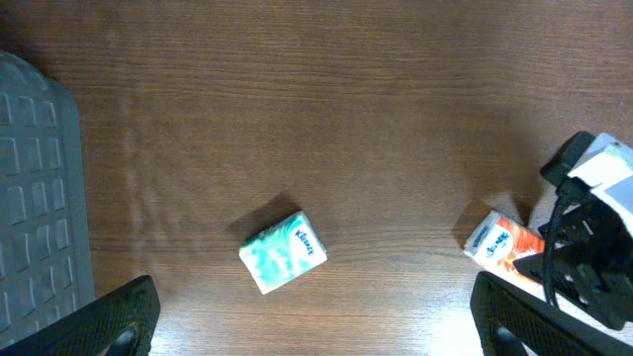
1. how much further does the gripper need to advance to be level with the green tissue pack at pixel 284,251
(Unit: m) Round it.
around 0.18 m
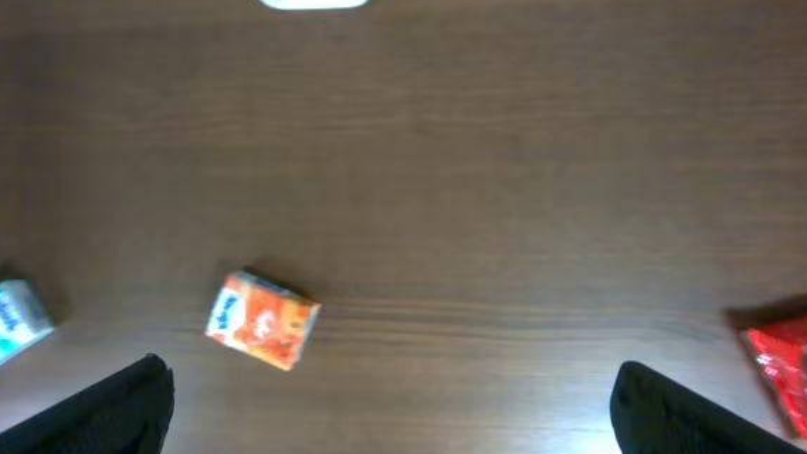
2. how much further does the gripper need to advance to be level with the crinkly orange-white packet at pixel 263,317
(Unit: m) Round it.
around 0.22 m
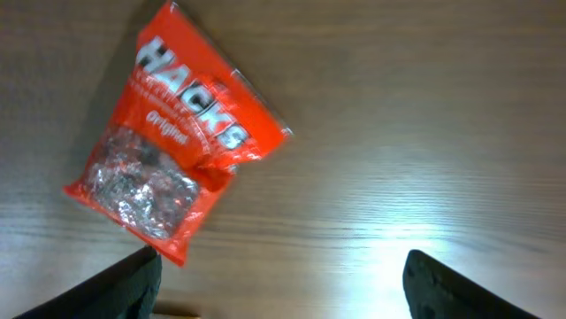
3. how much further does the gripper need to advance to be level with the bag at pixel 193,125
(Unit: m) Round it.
around 0.12 m
